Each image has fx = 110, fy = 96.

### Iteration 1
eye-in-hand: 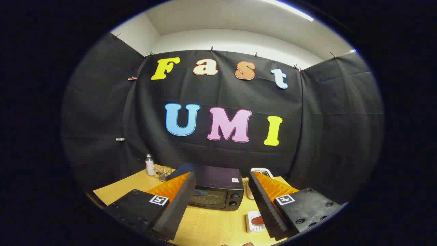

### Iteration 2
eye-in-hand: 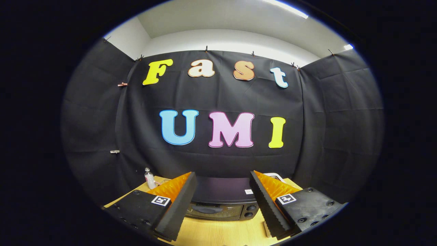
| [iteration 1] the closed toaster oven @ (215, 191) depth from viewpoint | 363 millimeters |
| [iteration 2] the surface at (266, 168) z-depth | 868 millimeters |
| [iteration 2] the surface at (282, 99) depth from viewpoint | 928 millimeters |
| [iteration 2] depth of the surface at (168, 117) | 815 millimeters |
